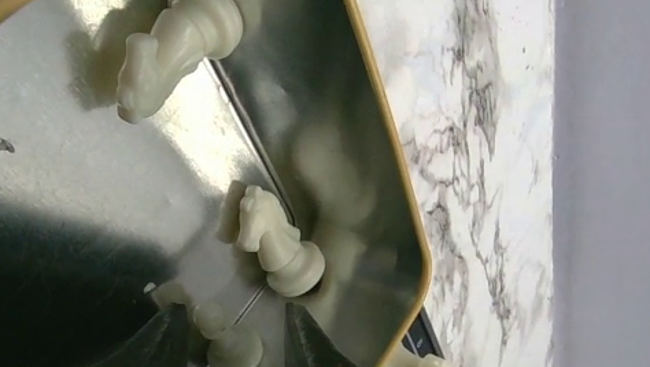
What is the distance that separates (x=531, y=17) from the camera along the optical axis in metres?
0.30

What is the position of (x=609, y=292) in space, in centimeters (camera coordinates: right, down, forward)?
(19.8, 7.8, 43.3)

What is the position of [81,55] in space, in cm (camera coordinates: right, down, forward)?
(-5.0, -2.6, 12.1)

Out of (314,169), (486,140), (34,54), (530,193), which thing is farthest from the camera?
(530,193)

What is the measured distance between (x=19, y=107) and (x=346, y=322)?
0.316ft

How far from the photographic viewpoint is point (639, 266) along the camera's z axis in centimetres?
40.5

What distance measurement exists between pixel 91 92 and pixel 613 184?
0.34m

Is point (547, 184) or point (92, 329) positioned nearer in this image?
point (92, 329)

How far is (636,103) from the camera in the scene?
1.129 ft

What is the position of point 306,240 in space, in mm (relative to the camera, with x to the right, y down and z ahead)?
(-6, 17, 179)

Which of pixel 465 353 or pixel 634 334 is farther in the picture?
pixel 634 334

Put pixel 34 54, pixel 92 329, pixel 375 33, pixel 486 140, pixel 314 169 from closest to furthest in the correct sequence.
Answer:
pixel 34 54 < pixel 92 329 < pixel 314 169 < pixel 375 33 < pixel 486 140

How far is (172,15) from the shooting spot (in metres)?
0.12

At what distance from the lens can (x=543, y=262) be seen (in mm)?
406

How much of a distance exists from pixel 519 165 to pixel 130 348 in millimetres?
270

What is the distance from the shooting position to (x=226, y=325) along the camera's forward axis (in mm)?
163

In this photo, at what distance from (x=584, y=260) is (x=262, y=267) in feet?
1.08

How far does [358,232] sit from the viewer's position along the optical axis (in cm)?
16.1

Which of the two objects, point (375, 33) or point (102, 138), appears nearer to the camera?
point (102, 138)

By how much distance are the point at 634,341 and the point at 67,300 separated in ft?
1.43

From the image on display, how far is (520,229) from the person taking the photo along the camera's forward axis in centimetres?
35.6

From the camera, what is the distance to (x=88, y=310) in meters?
0.13

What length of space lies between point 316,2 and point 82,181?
0.203 feet
